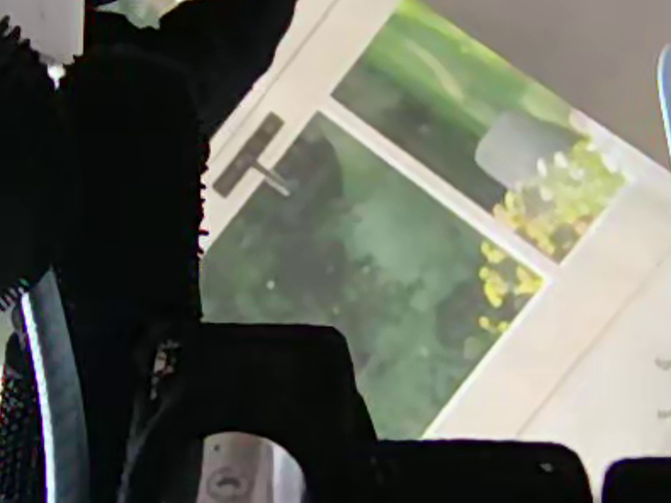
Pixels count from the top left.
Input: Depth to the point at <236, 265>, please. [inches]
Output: 26.6
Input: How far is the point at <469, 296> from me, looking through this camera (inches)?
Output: 23.9
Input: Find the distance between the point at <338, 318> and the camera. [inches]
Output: 25.3
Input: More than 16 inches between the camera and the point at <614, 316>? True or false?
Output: true
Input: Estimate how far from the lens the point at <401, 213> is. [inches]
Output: 25.0
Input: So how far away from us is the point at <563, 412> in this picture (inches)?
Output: 22.6
